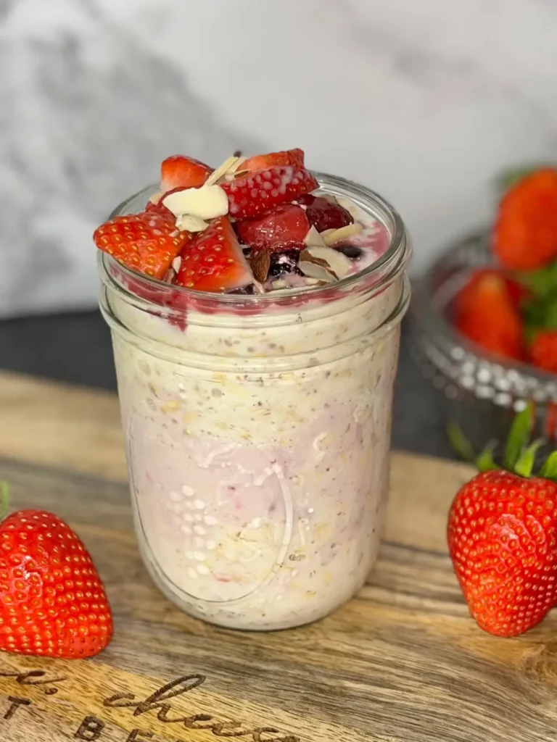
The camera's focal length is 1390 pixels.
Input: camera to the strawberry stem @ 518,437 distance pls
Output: Roughly 41.9 cm.
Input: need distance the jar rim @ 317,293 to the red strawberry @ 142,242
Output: Roughly 5.0 cm.
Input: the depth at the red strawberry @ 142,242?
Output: Roughly 37.3 cm.
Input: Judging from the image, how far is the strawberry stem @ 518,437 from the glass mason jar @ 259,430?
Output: Roughly 8.7 cm.
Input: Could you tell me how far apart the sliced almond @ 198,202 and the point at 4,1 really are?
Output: Roughly 21.2 cm.
